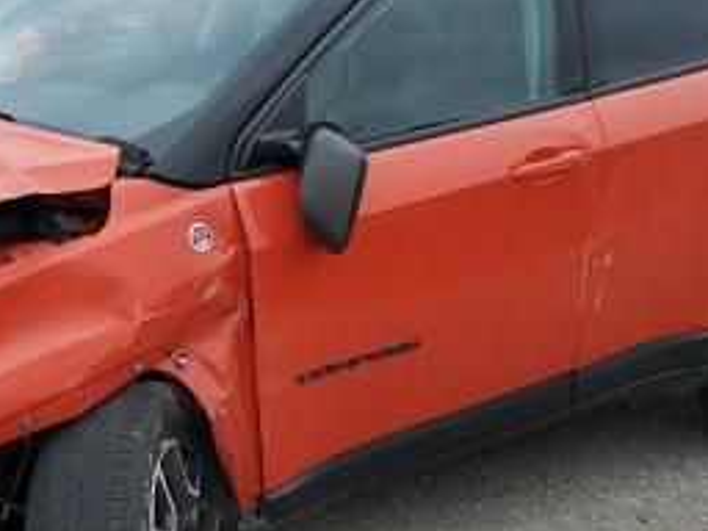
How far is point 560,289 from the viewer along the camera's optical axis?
3.76 metres

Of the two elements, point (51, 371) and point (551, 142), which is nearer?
point (51, 371)

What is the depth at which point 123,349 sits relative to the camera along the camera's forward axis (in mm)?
2838

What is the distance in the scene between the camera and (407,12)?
352cm

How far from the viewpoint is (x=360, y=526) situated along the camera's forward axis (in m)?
4.09

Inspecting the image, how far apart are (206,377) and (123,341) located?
0.84 ft

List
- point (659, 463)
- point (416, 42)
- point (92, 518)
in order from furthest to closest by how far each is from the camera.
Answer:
point (659, 463), point (416, 42), point (92, 518)

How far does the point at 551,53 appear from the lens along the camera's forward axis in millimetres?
3818

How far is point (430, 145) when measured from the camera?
3.46 m

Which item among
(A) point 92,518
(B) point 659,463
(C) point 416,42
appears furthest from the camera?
(B) point 659,463

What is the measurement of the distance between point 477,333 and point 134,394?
40.3 inches

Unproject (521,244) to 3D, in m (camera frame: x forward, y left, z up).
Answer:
(3.61, -0.41, 0.05)

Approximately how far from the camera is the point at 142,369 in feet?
9.52

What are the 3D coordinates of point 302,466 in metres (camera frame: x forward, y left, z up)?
(3.30, 0.12, -0.46)

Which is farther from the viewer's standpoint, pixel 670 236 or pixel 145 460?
pixel 670 236

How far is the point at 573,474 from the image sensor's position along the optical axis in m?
4.54

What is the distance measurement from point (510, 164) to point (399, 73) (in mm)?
358

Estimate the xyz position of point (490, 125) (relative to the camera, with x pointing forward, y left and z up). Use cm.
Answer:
(360, -33, 34)

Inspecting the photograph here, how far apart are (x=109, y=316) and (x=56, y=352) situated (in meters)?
0.14

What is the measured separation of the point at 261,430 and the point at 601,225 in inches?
45.8

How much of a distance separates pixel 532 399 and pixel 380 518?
24.8 inches

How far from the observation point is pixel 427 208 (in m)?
3.39
